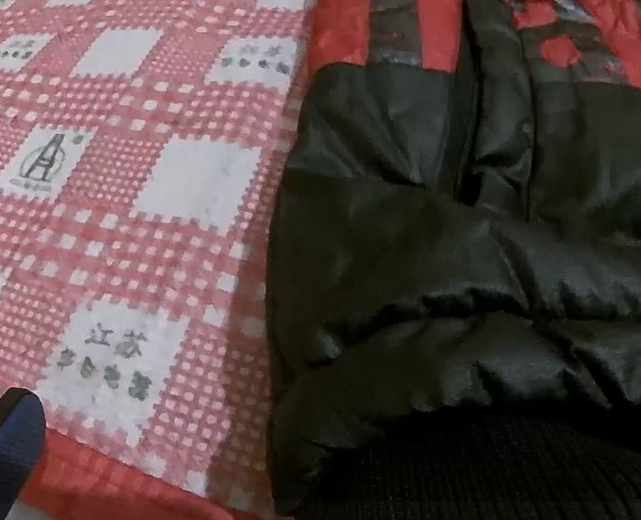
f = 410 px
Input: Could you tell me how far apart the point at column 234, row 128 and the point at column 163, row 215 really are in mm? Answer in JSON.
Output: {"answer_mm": 46}
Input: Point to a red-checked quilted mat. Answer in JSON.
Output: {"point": [36, 115]}
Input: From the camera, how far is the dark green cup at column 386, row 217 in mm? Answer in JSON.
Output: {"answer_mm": null}
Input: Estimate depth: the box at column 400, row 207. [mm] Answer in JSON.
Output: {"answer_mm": null}
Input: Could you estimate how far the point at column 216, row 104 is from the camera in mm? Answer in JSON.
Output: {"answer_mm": 161}
